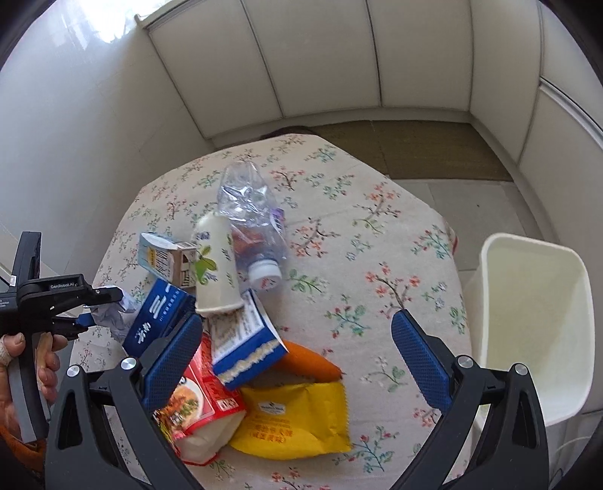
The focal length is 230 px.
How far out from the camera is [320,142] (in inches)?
14.67

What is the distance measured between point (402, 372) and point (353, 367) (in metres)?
0.044

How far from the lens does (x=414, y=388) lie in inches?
6.04

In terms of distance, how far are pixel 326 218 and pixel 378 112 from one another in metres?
0.794

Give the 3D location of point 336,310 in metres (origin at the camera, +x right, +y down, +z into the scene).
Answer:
(0.038, 0.058, 0.214)

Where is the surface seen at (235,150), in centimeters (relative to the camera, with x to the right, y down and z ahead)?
(-11.7, -19.0, 40.9)

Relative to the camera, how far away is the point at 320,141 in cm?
37.4

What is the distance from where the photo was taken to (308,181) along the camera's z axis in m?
0.318

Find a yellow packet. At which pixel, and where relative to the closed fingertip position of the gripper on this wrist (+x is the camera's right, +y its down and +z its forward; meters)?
(297, 418), offset (0.000, 0.100, 0.022)

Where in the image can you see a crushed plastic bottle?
(252, 222)

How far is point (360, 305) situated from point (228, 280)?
0.402 feet

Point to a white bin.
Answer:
(534, 332)

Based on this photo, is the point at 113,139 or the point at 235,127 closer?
the point at 113,139

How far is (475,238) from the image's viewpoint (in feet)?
1.536

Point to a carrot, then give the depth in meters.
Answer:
(309, 362), 0.174 meters

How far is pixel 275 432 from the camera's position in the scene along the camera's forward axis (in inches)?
5.80

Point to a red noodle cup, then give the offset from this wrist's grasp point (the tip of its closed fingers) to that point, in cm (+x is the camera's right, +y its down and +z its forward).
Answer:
(196,406), offset (-7.6, 8.2, 0.4)

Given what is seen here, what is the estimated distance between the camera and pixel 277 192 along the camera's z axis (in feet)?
1.045

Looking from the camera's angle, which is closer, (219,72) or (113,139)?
(113,139)

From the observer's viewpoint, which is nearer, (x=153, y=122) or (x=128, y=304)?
(x=128, y=304)

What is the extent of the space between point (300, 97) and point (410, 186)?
1.774 feet

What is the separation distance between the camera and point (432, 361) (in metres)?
0.066

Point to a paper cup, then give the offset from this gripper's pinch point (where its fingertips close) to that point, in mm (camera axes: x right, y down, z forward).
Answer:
(214, 264), offset (-67, -25, 49)
